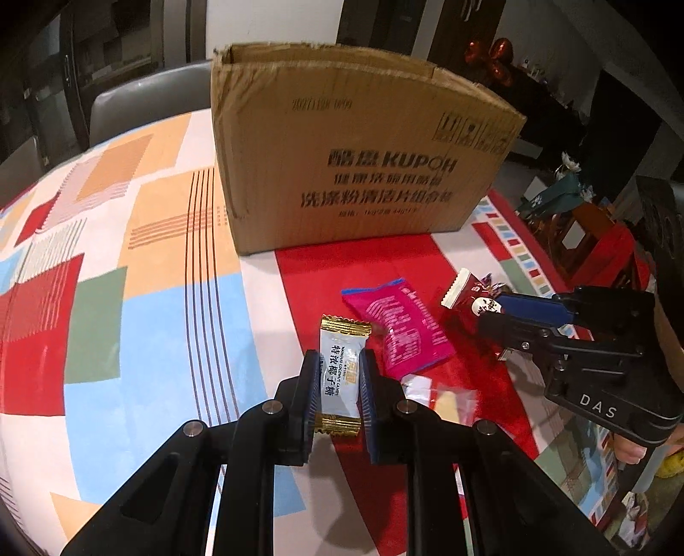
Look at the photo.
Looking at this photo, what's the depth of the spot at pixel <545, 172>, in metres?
~2.550m

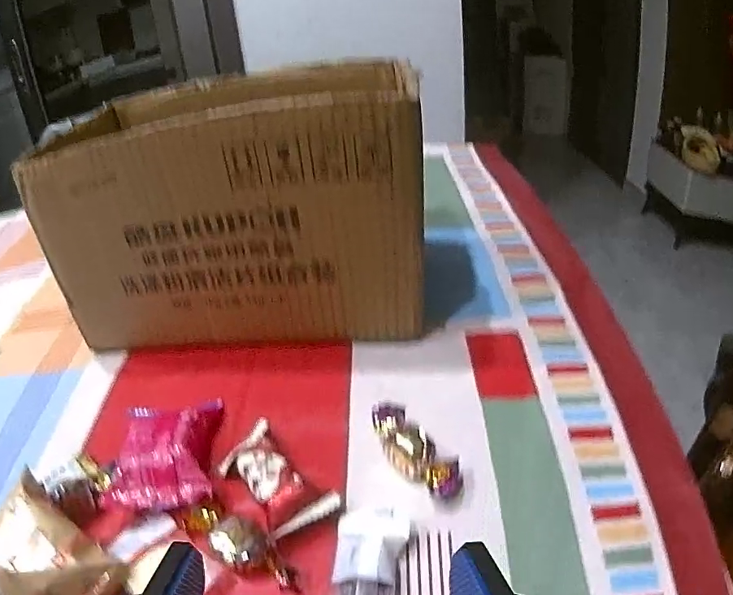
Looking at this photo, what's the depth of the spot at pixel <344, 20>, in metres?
~1.213m

